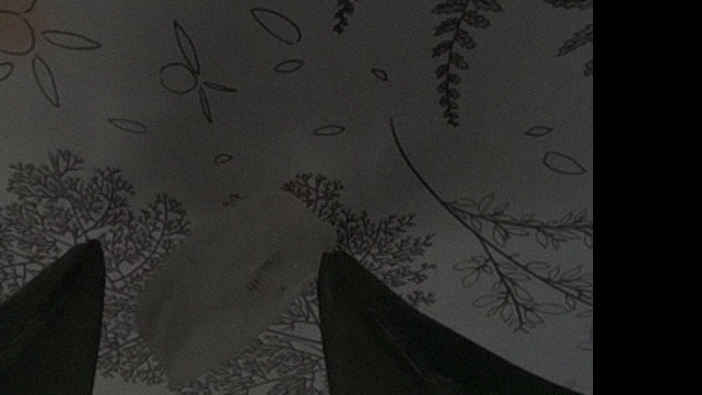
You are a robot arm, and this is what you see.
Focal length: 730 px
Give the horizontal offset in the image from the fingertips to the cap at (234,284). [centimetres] 0.5 centimeters to the right, approximately.
